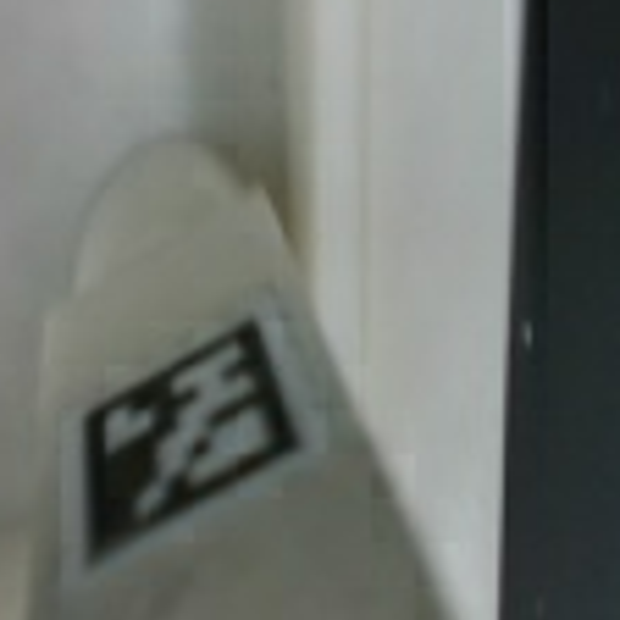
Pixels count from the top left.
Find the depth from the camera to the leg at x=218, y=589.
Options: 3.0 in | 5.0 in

3.0 in

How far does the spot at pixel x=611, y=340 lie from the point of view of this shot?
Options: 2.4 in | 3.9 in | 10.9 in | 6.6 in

6.6 in

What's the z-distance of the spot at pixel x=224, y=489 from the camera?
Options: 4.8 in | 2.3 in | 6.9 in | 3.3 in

3.3 in

